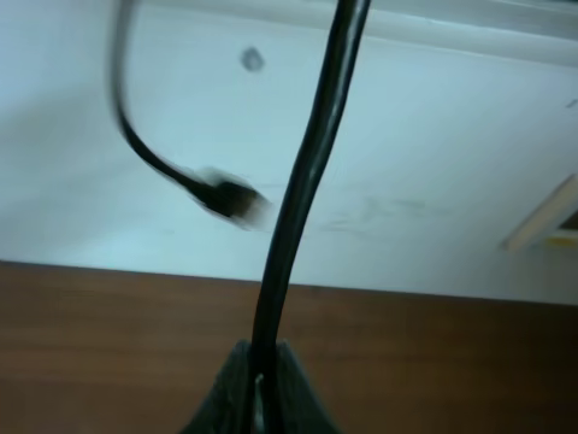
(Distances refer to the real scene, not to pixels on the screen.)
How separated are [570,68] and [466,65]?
0.085 m

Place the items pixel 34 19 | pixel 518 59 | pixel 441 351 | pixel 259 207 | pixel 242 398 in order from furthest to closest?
pixel 441 351 > pixel 259 207 > pixel 518 59 > pixel 34 19 > pixel 242 398

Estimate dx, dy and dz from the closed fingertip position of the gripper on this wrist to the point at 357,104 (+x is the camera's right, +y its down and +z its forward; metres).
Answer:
(0.064, -0.132, 0.245)

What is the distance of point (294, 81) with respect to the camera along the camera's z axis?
1.048 feet

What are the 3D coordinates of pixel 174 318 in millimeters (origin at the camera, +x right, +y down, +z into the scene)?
(-150, 133, 502)

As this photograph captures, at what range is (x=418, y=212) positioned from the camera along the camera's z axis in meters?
0.453

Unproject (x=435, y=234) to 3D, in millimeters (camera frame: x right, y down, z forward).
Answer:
(178, 21, 487)

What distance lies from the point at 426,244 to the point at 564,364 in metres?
0.291

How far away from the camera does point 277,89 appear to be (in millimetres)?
325

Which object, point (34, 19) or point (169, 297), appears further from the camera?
point (169, 297)

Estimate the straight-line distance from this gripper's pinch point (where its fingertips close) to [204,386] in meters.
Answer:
0.410

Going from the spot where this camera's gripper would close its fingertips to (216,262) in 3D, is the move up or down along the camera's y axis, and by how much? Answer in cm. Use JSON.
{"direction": "down", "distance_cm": 2.6}

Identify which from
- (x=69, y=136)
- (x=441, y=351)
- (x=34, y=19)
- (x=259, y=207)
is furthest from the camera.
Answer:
(x=441, y=351)

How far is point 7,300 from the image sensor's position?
1.547ft

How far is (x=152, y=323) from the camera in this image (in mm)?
492

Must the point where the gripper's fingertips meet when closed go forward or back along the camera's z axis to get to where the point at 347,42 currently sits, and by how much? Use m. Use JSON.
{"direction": "back", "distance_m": 0.023}

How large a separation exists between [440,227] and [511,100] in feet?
0.571

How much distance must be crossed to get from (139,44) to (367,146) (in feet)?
0.713

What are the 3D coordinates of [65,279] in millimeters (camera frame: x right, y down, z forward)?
(-299, 83, 505)

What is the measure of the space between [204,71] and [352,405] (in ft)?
1.348

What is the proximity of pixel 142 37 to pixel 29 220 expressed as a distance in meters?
0.283

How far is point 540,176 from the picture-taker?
41.6 centimetres

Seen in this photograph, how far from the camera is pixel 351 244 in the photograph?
0.497 meters

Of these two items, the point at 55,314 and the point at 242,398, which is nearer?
the point at 242,398

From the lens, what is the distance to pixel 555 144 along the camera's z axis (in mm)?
384

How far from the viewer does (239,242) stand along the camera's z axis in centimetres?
48.6

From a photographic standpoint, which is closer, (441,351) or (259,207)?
(259,207)
